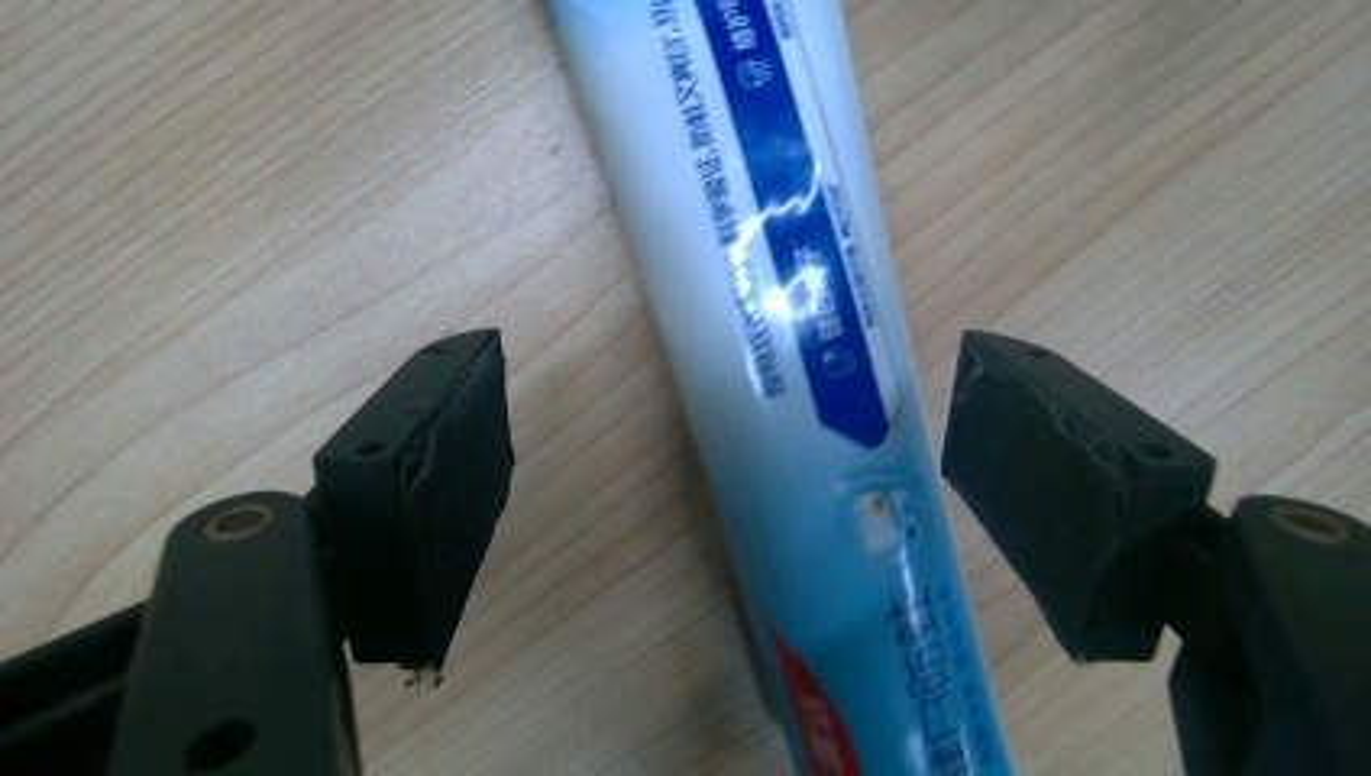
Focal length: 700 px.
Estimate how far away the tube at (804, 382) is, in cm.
11.3
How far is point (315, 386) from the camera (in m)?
0.13
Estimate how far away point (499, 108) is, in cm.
13.0
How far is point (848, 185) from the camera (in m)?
0.11
